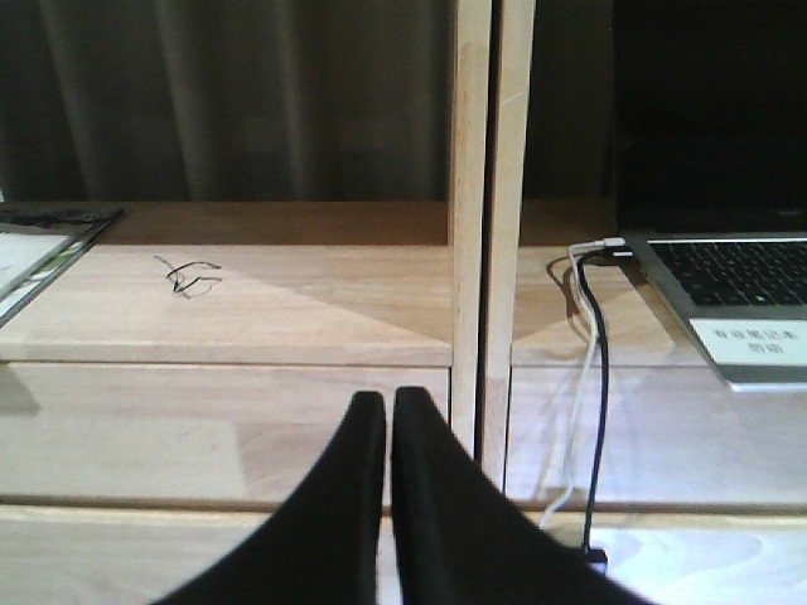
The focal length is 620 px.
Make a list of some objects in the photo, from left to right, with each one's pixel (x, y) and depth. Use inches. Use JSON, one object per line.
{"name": "black cable", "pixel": [602, 334], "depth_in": 17.3}
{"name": "silver laptop", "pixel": [710, 96], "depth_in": 22.7}

